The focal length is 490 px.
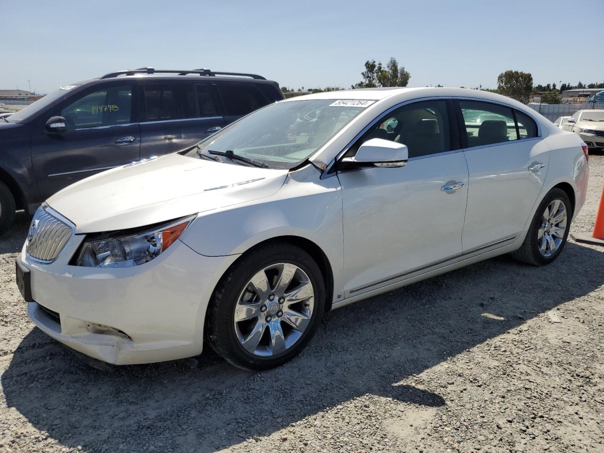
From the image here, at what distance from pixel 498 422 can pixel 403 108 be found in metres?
2.16

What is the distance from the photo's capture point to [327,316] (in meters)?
3.74

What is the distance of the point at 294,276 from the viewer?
298 cm

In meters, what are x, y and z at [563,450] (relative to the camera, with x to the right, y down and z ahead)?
(1.25, 1.07, 2.35)

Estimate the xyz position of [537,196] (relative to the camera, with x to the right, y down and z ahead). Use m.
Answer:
(2.09, -0.27, 4.38)

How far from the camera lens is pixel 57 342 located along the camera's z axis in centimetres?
325

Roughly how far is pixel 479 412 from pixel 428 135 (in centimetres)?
200

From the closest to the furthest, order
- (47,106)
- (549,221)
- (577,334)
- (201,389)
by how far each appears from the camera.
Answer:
(201,389)
(577,334)
(549,221)
(47,106)

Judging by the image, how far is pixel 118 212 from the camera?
8.75 ft

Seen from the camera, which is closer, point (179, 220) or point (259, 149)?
point (179, 220)

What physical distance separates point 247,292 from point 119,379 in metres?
0.92

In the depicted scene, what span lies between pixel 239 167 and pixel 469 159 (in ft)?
5.91

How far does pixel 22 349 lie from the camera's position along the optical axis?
10.4 feet

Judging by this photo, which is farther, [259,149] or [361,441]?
[259,149]

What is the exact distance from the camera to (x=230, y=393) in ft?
9.02

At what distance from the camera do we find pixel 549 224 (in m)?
4.70

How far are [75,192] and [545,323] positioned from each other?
343cm

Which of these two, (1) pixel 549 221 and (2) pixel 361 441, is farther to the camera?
(1) pixel 549 221

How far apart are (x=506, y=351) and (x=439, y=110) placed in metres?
1.84

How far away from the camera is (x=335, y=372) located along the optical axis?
297 cm

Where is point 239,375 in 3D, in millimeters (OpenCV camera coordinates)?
(-376, 890, 2936)

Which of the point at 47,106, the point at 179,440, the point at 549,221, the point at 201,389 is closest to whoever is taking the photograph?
the point at 179,440

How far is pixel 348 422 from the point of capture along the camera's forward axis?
8.25ft
